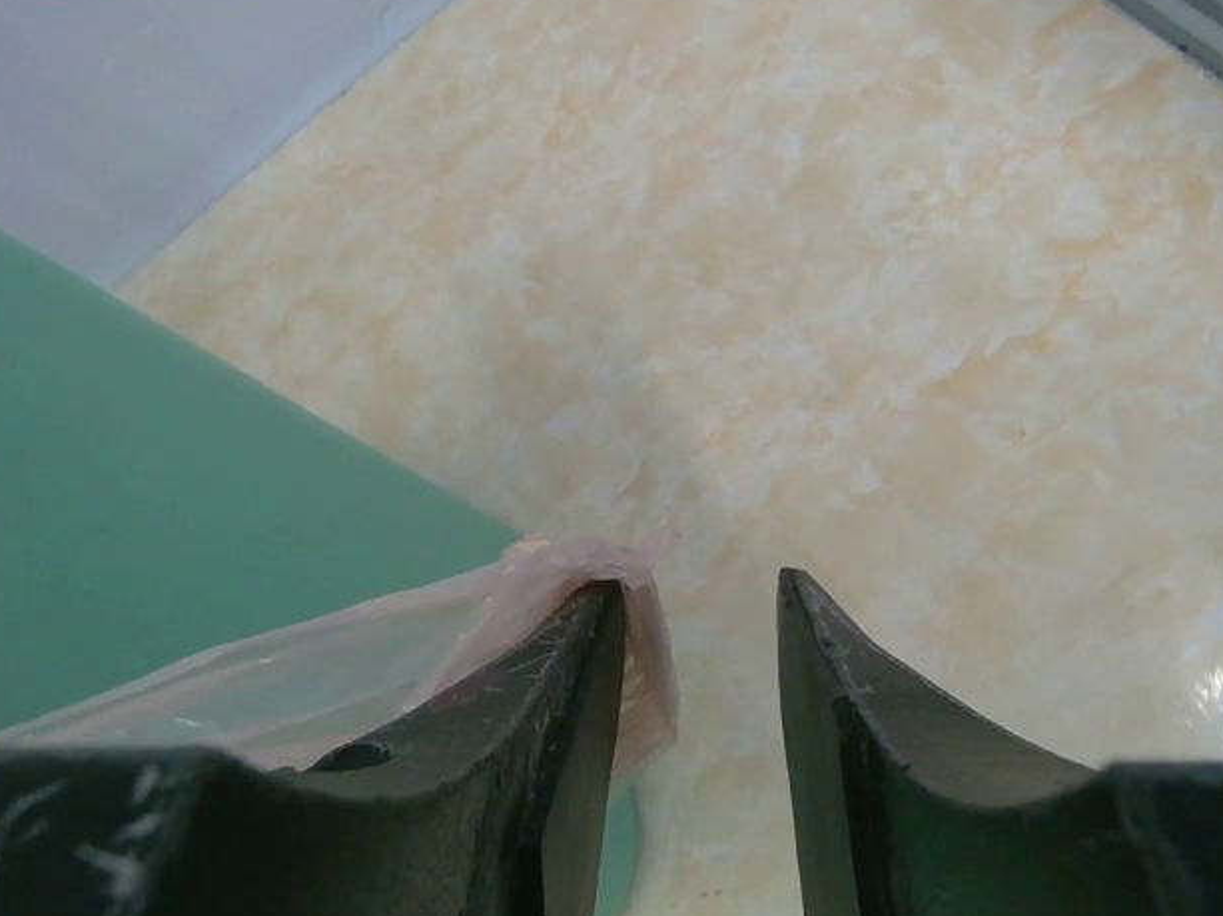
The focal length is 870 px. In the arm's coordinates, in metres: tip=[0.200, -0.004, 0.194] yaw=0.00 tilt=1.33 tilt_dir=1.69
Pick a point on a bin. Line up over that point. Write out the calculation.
Bin: at (96, 487)
Going straight down, the gripper lands at: (928, 729)
Gap right in the picture ≈ -0.114 m
Gap up in the picture ≈ 0.023 m
Picture right, in the arm's axes = (cos(yaw), sin(yaw)) = (cos(0.00), sin(0.00)) = (1.000, 0.000)
Picture up, in the arm's axes = (-sin(yaw), cos(yaw)) = (0.000, 1.000)
Move = gap right * picture right + gap up * picture up = -0.114 * (1.000, 0.000) + 0.023 * (0.000, 1.000) = (-0.114, 0.023) m
Goal = tip + move = (0.200, -0.004) + (-0.114, 0.023) = (0.086, 0.019) m
Distance to move = sqrt((-0.114)^2 + 0.023^2) = 0.116 m
Lined up before moving (within 0.02 m)? 0.116 >= 0.02, so no
